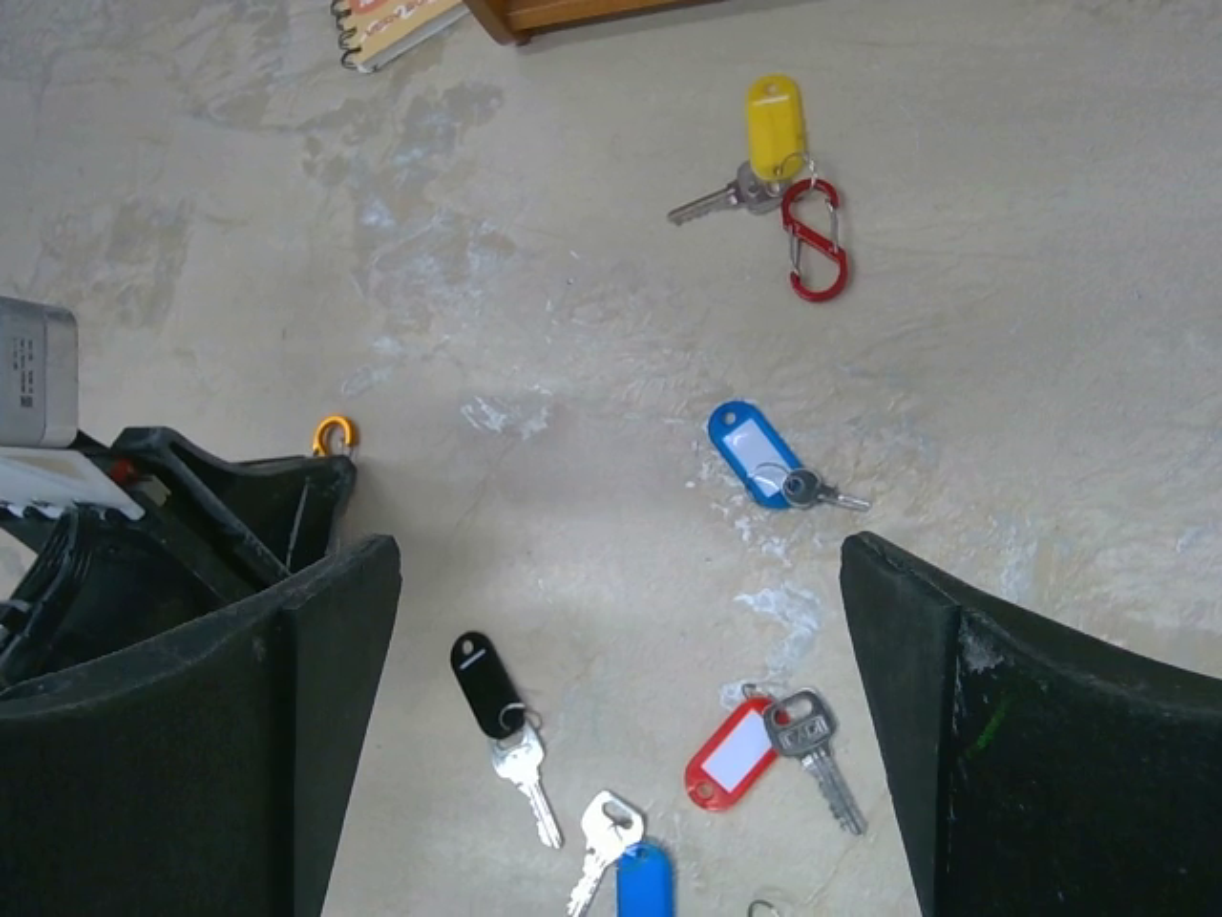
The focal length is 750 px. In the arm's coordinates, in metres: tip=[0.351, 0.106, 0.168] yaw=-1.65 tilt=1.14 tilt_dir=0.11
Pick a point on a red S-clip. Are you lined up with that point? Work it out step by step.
Red S-clip: at (814, 237)
Where the gripper would land if lowered straight down: (771, 585)
Error right in the image ≈ 0.025 m
Error up in the image ≈ 0.135 m
Image right, in the arm's axes = (cos(yaw), sin(yaw)) = (cos(-1.65), sin(-1.65)) = (-0.079, -0.997)
Image up, in the arm's axes = (-sin(yaw), cos(yaw)) = (0.997, -0.079)
Move = error right · image right + error up · image up = 0.025 · (-0.079, -0.997) + 0.135 · (0.997, -0.079) = (0.133, -0.036) m
Goal = tip + move = (0.351, 0.106) + (0.133, -0.036) = (0.484, 0.070) m
Length of the move = √(0.133² + (-0.036)²) = 0.138 m
Lined up (within 0.02 m)? 0.138 ≥ 0.02, so no
